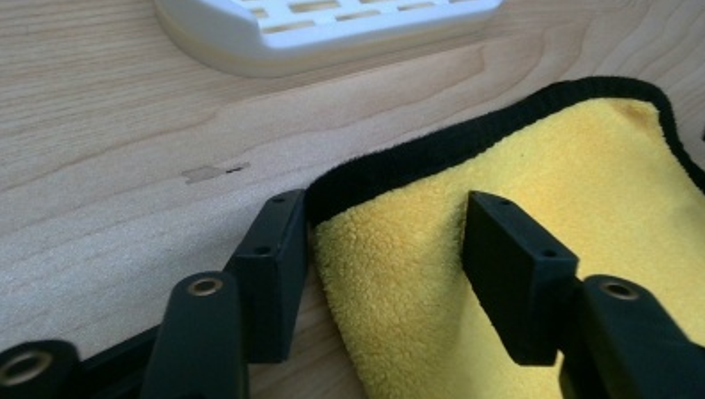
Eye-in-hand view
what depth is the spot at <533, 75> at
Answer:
roughly 19.4 centimetres
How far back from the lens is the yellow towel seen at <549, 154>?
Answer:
roughly 14.5 centimetres
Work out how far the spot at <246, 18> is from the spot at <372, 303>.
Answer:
roughly 9.1 centimetres
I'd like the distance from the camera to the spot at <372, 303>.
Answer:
roughly 8.9 centimetres
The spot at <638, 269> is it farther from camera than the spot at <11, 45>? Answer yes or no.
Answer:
yes
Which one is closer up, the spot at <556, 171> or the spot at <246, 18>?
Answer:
the spot at <246, 18>
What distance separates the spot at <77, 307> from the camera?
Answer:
roughly 9.1 centimetres
